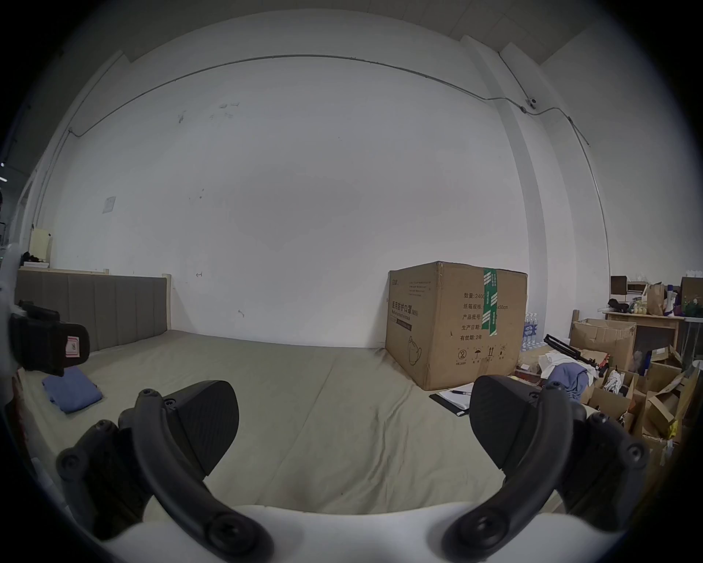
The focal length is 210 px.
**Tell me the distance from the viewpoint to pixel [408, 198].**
In camera coordinates, pixel [408, 198] has a depth of 1349 mm.

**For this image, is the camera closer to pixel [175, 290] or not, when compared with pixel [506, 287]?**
no

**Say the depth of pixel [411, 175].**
Pixel [411, 175] has a depth from the camera of 1358 mm.

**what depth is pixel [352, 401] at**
The camera's distance to pixel [352, 401] comes out to 611 mm.

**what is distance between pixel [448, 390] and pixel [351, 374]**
distance from pixel [448, 390] to pixel [351, 374] is roughly 407 mm

